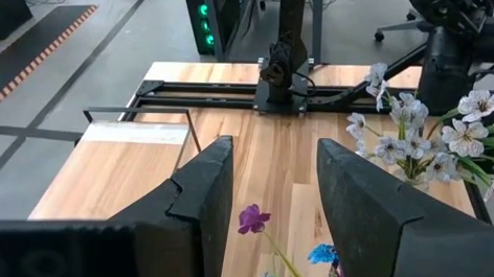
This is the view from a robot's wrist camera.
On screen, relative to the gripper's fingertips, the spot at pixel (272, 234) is lower.
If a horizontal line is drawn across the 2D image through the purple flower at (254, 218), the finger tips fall above it.
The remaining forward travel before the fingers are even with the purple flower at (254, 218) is 19.4 centimetres.
